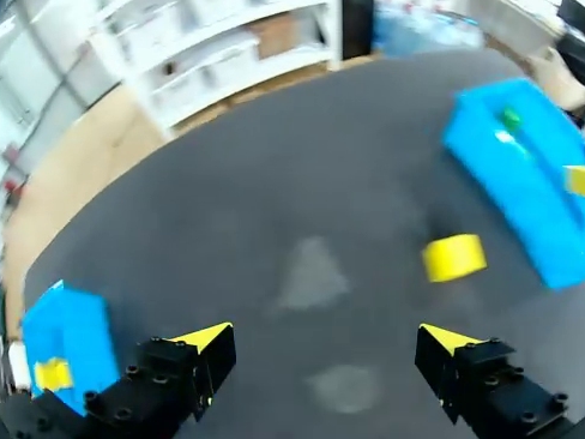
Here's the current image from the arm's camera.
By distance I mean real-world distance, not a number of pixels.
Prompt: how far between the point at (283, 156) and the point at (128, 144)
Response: 1794 mm

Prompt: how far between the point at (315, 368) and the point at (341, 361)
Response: 22 mm

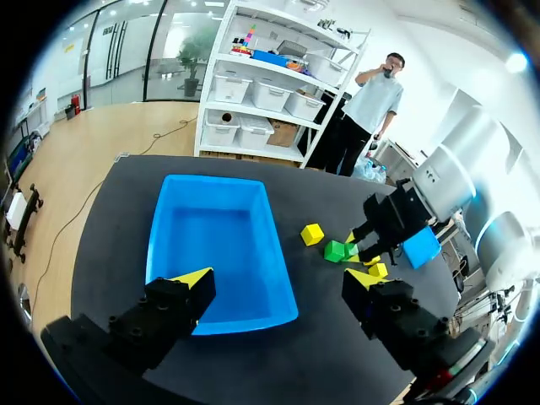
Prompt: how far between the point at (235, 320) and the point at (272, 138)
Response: 1704 mm

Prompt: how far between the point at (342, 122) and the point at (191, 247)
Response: 1670 mm

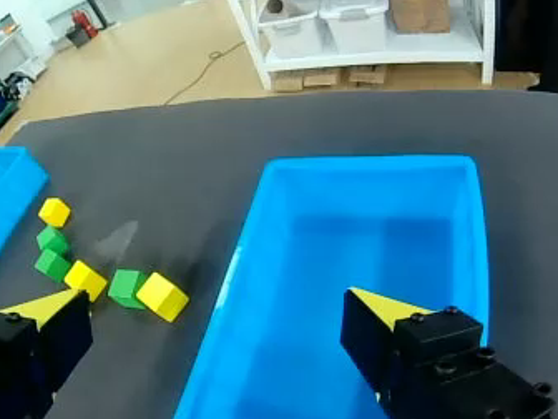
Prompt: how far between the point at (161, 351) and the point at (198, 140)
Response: 281 mm

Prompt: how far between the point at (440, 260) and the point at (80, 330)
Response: 261 mm

